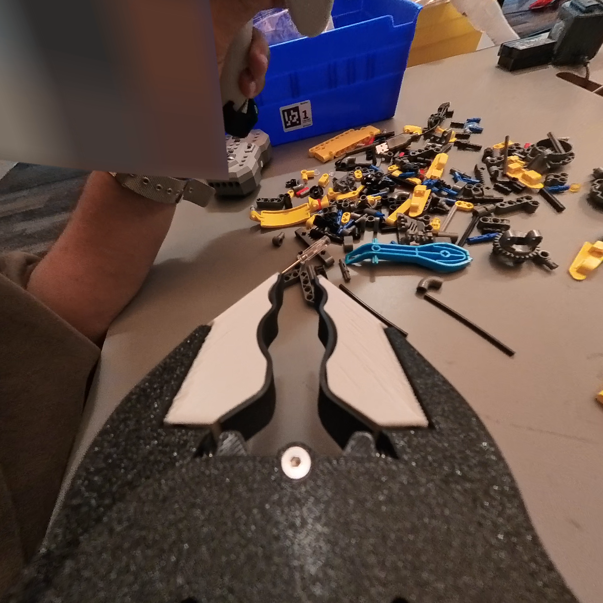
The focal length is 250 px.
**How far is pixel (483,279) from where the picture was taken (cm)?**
19.6 cm.

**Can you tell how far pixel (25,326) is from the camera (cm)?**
16.8 cm.

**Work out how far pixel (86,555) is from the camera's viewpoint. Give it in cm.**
4.1 cm.

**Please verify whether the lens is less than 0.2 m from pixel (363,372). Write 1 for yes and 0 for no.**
1

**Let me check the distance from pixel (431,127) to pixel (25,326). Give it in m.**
0.429 m.

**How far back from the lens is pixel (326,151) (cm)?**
31.9 cm.

